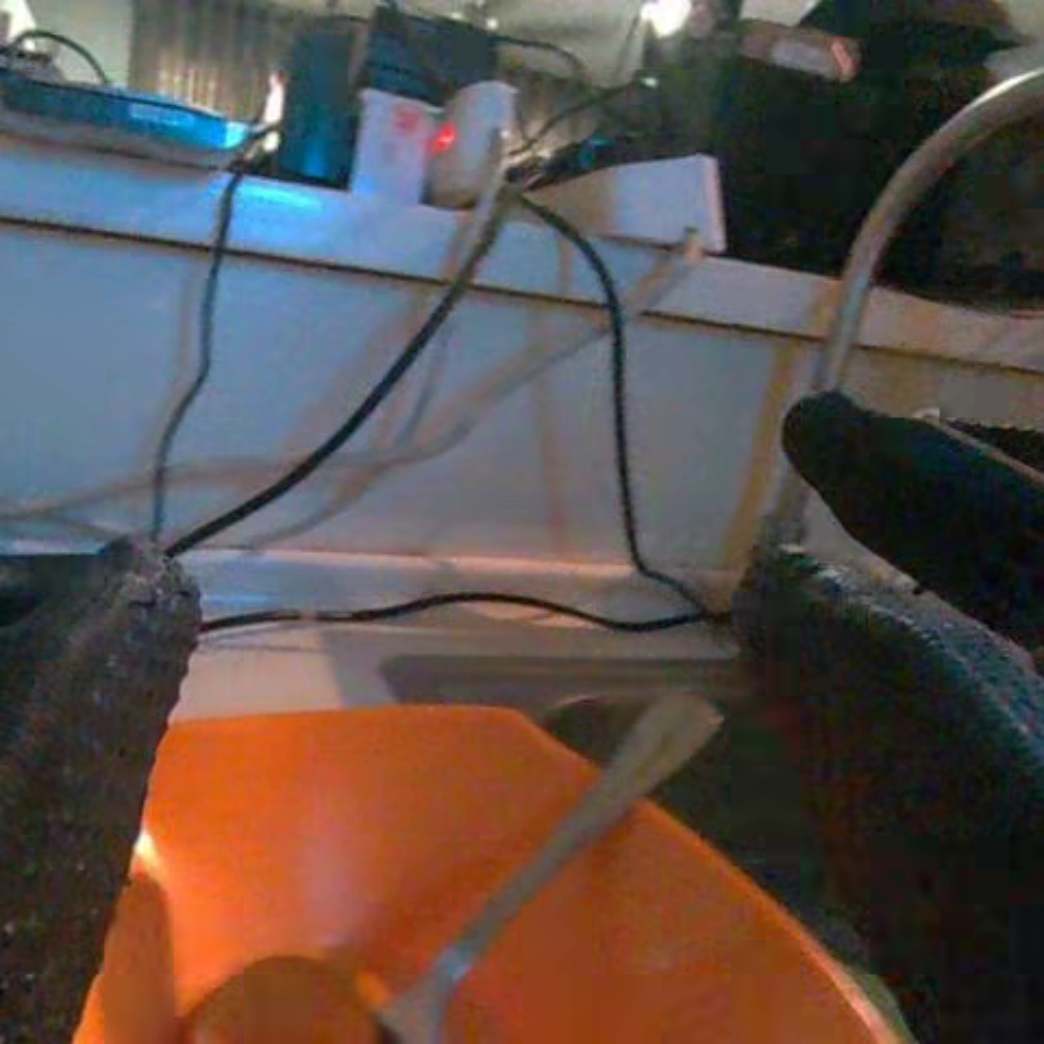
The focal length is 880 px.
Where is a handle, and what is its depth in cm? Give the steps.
Pixel: (675, 727)
Edge pixels: (428, 974), (702, 700)
Span in the image = √((702 - 428)² + (974 - 700)²) = 387 px
Real span ≈ 10.7 cm
Depth = focal length · real span / span in the image = 880 · 10.7 / 387 = 24.3 cm
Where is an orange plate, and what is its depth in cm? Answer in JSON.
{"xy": [346, 836], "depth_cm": 25.3}
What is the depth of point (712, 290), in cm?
50.0
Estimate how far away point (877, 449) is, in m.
0.178
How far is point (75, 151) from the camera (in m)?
0.390
